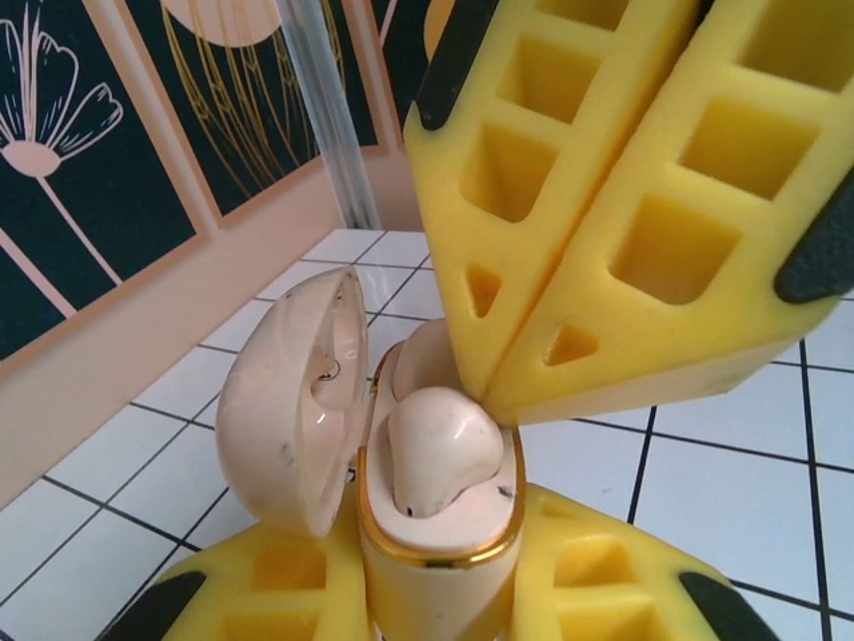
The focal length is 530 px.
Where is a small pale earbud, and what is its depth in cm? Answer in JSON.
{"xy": [446, 444], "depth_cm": 6.2}
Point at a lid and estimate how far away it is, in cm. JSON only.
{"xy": [291, 407], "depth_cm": 5.9}
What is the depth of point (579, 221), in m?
0.06
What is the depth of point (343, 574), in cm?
6.3
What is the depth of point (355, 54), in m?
0.71
